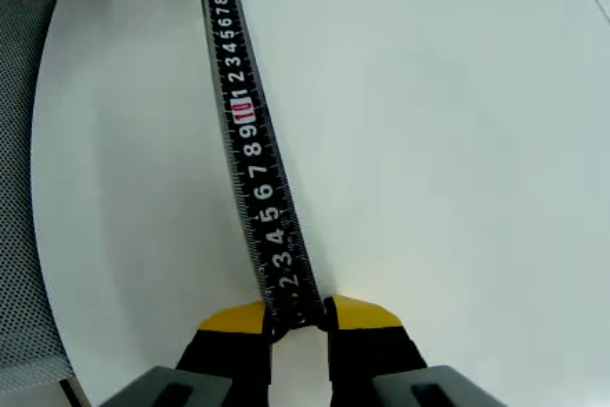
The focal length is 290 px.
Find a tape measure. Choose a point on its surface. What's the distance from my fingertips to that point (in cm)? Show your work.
Where the fingertips would meet: at (312, 297), depth ~ 12.5 cm
Tape measure: at (263, 197), depth ~ 12.0 cm
Forward = object depth - fingertip depth = 12.0 - 12.5 = -0.5 cm
Right of the fingertips ~ -2.1 cm
Down from the fingertips ~ -4.8 cm
Straight-line distance = sqrt(forward**2 + right**2 + down**2) = sqrt((-0.5)**2 + (-2.1)**2 + (-4.8)**2) = 5.3 cm
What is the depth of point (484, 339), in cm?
11.6
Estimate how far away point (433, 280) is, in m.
0.126
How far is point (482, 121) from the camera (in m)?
0.141
